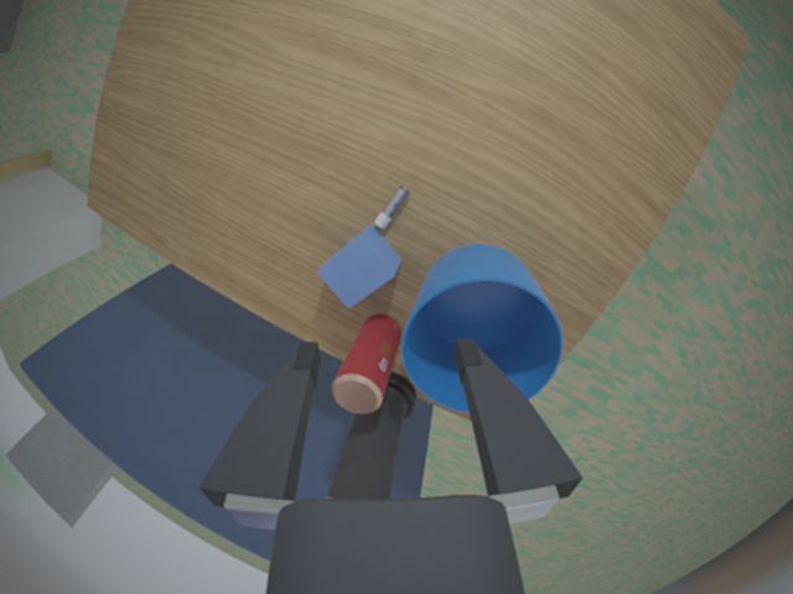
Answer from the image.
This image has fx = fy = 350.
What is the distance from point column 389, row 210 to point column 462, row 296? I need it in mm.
131 millimeters
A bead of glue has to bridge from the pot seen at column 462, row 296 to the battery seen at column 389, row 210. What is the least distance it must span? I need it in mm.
70 millimeters
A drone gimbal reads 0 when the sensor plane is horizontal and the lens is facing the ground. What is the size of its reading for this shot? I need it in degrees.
27 degrees
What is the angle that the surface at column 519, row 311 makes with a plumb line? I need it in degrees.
90 degrees
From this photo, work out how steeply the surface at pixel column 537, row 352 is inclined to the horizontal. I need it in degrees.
87 degrees
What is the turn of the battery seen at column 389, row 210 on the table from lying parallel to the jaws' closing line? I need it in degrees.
55 degrees
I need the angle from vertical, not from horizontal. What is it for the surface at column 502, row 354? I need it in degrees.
3 degrees
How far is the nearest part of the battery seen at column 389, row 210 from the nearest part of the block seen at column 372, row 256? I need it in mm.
7 millimeters
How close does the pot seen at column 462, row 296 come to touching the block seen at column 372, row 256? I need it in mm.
31 millimeters
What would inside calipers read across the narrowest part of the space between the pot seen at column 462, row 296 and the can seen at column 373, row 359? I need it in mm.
29 millimeters
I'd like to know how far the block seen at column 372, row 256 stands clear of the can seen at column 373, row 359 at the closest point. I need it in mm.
36 millimeters
